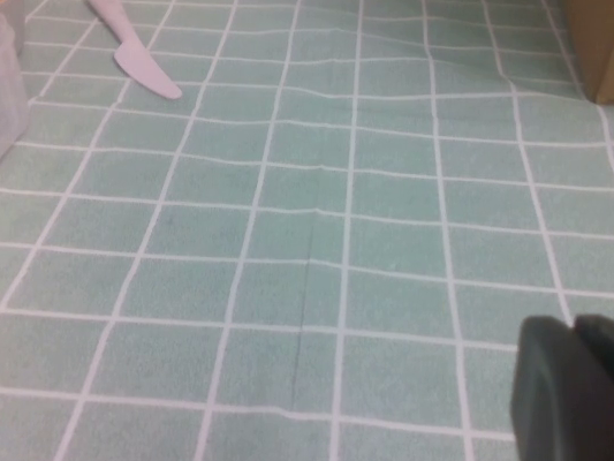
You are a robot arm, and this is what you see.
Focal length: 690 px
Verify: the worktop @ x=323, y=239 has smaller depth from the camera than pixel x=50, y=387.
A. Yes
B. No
B
